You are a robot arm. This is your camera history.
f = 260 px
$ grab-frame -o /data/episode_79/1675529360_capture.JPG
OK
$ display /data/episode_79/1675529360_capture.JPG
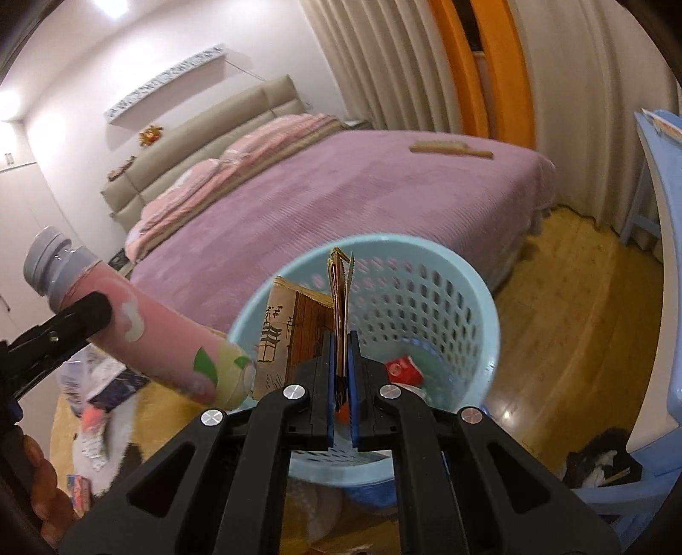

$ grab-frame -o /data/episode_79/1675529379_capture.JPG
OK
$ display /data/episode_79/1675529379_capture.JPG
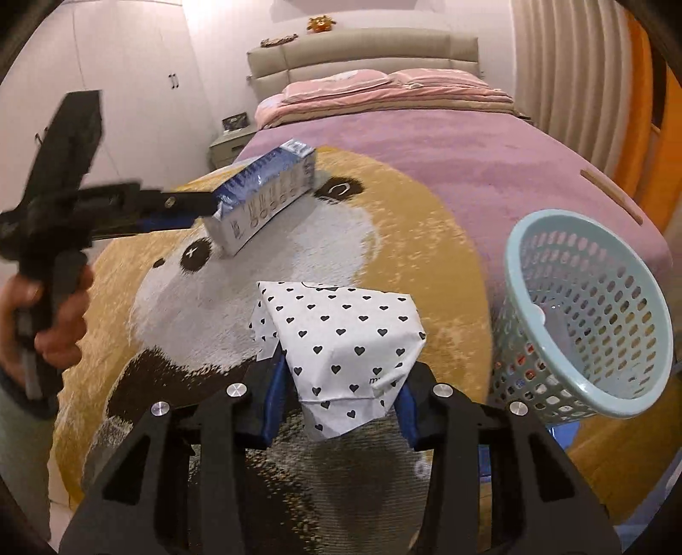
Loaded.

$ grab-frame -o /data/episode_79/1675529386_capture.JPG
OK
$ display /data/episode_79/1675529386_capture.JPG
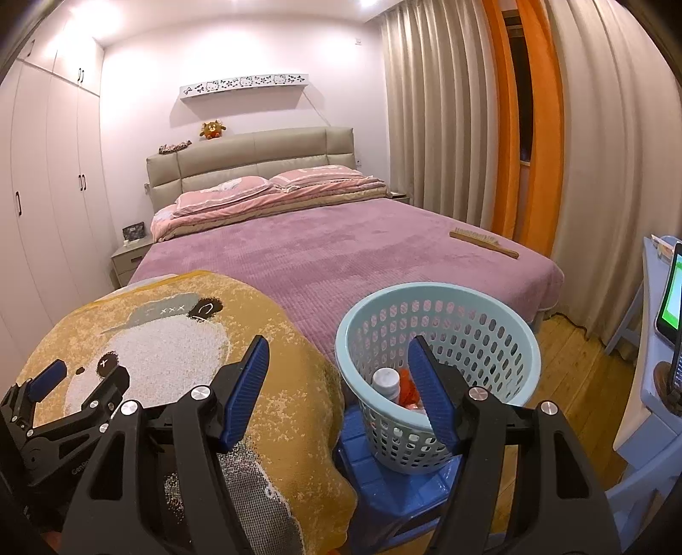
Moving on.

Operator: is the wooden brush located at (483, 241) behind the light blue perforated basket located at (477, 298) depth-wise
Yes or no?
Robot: Yes
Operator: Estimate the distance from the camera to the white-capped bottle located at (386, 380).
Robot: 347 mm
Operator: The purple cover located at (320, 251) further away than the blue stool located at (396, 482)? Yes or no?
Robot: Yes
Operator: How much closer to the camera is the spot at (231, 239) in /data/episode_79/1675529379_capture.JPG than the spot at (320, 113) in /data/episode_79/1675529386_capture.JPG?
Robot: 1958 mm
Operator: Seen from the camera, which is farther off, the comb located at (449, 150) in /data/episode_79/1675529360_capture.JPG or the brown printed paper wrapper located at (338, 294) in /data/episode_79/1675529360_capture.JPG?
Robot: The comb
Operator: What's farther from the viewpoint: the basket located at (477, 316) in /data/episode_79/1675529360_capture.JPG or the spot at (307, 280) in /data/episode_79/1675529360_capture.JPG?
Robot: The spot at (307, 280) in /data/episode_79/1675529360_capture.JPG
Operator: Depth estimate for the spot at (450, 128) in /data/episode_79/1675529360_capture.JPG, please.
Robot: 1431 mm
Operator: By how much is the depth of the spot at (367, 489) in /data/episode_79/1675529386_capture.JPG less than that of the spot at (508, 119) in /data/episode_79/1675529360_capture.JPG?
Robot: 722 mm
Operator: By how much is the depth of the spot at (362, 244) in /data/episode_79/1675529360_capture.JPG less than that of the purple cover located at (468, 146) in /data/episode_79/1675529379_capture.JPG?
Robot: 507 mm
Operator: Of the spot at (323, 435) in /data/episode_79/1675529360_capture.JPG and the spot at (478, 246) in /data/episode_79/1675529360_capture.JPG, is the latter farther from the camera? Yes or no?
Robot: Yes
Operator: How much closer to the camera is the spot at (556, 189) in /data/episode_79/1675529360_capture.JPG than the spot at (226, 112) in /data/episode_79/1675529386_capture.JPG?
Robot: 1041 mm
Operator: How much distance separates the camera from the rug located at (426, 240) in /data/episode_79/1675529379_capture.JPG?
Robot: 209 mm
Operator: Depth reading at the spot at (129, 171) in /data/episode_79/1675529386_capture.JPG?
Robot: 1608 mm
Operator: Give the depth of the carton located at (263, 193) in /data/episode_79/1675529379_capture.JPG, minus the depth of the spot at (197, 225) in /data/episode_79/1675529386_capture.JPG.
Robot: -1179 mm
